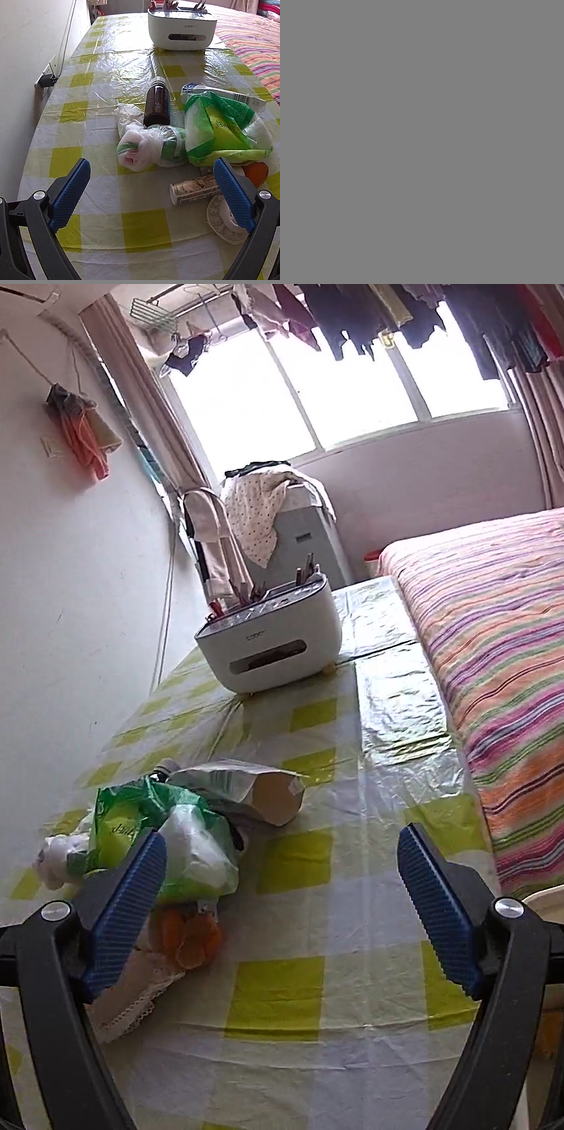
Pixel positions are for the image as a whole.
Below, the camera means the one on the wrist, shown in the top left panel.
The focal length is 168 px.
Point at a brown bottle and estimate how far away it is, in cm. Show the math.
Position in the image: (157, 104)
Endpoints: (145, 101), (170, 101)
Span in pixels = 170 - 145 = 25 px
True span ≈ 4.1 cm
Depth = focal length * true span / span in pixels = 168 * 4.1 / 25 = 27.6 cm
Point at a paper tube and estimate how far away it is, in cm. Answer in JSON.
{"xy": [195, 189], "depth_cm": 18.6}
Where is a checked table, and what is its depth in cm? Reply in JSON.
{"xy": [101, 213], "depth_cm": 18.8}
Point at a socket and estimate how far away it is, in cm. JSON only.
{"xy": [48, 76], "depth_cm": 59.6}
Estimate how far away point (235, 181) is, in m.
0.08
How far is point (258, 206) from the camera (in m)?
0.06
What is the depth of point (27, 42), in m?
0.47
